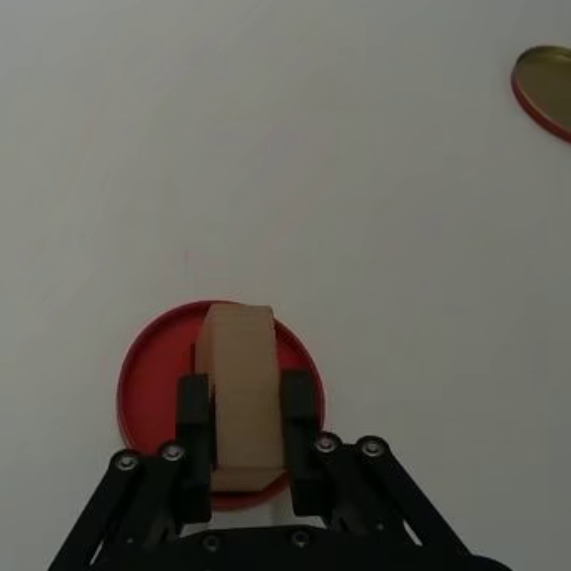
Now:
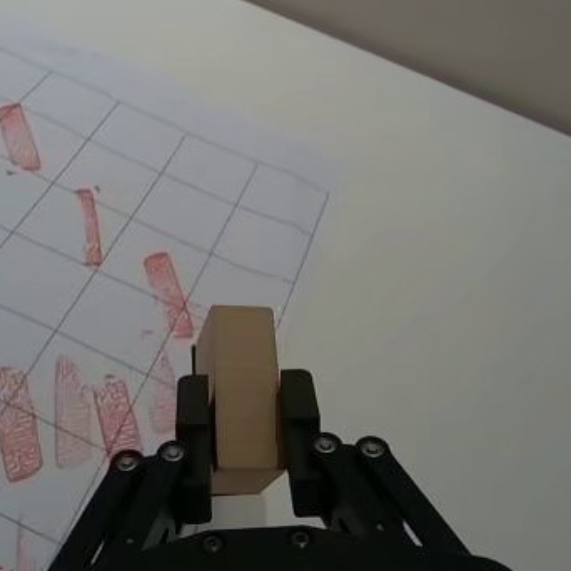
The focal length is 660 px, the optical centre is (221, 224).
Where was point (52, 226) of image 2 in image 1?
out of view
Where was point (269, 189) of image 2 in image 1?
out of view
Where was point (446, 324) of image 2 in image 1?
[146, 14]
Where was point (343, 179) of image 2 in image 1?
out of view
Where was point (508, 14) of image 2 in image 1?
out of view
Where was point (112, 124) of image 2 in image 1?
out of view
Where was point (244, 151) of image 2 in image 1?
out of view
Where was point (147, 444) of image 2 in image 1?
out of view
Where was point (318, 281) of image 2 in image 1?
out of view
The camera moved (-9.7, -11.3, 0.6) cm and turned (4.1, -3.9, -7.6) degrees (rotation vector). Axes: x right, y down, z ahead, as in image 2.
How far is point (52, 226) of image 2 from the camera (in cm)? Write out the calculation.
Match in image 1: out of view, so can't triangulate
Depth by eye ≈ 26.9 cm
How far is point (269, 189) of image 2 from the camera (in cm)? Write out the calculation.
Match in image 1: out of view, so can't triangulate
Depth by eye ≈ 30.0 cm
